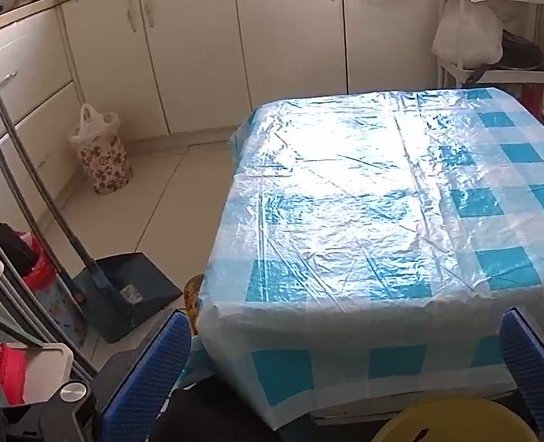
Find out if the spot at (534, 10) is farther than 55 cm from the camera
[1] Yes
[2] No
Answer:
[1]
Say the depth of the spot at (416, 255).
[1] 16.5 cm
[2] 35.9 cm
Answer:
[2]
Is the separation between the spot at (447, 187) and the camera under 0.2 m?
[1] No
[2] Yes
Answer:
[1]
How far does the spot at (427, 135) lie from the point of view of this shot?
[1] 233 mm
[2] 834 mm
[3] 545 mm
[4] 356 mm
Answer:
[3]
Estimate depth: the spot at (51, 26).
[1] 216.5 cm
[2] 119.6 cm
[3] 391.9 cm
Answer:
[2]
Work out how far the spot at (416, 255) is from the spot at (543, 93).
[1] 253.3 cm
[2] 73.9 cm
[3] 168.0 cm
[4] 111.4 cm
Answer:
[4]
